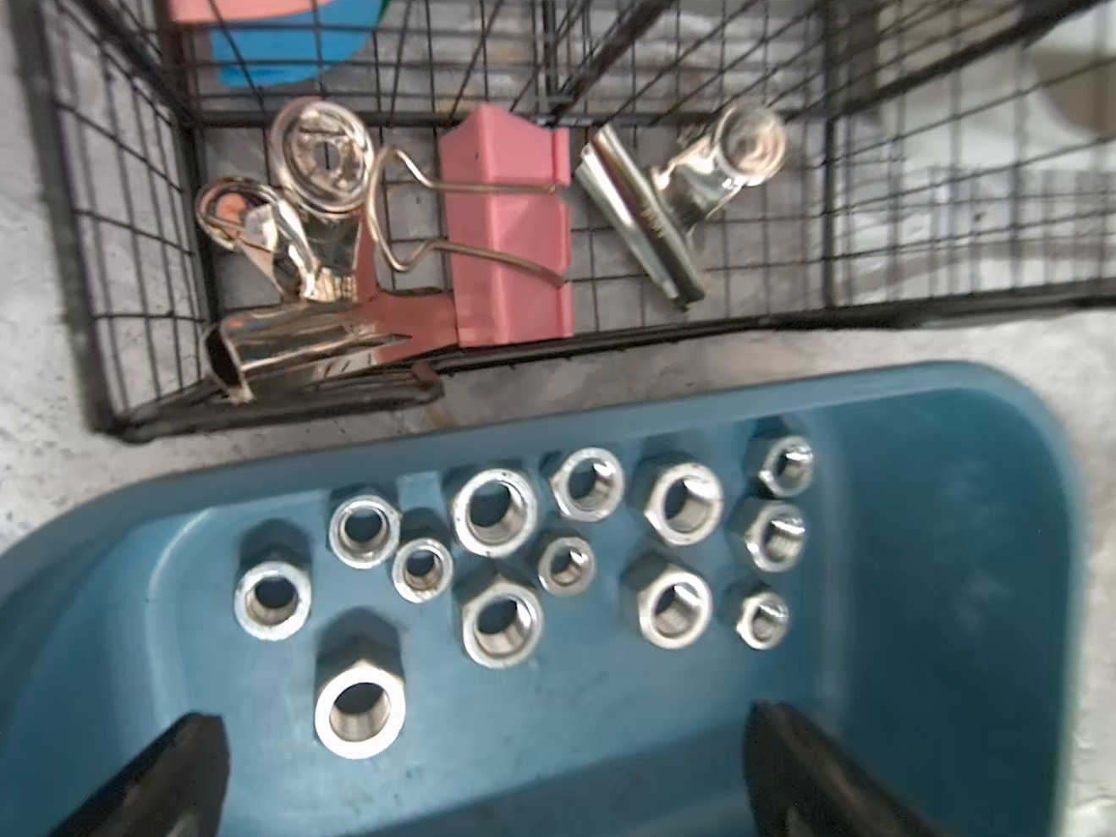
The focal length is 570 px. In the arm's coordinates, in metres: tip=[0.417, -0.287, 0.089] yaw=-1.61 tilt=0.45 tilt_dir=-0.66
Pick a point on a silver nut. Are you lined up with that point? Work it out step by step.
Silver nut: at (503, 617)
Going straight down, the gripper lands at: (423, 575)
Gap right in the image: about 0.024 m
Gap up in the image: about -0.015 m
Image right, in the arm's axes = (cos(yaw), sin(yaw)) = (cos(-1.61), sin(-1.61)) = (-0.039, -0.999)
Image up, in the arm's axes = (-sin(yaw), cos(yaw)) = (0.999, -0.039)
Move = gap right * image right + gap up * image up = 0.024 * (-0.039, -0.999) + (-0.015) * (0.999, -0.039) = (-0.016, -0.023) m
Target = tip + move = (0.417, -0.287) + (-0.016, -0.023) = (0.401, -0.310) m
Length of the move = sqrt((-0.016)^2 + (-0.023)^2) = 0.028 m
Lined up (within 0.02 m)? 0.028 >= 0.02, so no
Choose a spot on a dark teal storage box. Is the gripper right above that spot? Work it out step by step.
Dark teal storage box: at (560, 779)
Going straight down, the gripper lands at: (423, 575)
Gap right in the image: about 0.044 m
Gap up in the image: about -0.070 m
Image right, in the arm's axes = (cos(yaw), sin(yaw)) = (cos(-1.61), sin(-1.61)) = (-0.039, -0.999)
Image up, in the arm's axes = (-sin(yaw), cos(yaw)) = (0.999, -0.039)
Move = gap right * image right + gap up * image up = 0.044 * (-0.039, -0.999) + (-0.070) * (0.999, -0.039) = (-0.072, -0.041) m
Target = tip + move = (0.417, -0.287) + (-0.072, -0.041) = (0.345, -0.328) m
Length of the move = sqrt((-0.072)^2 + (-0.041)^2) = 0.083 m
Lined up (within 0.02 m)? 0.083 >= 0.02, so no
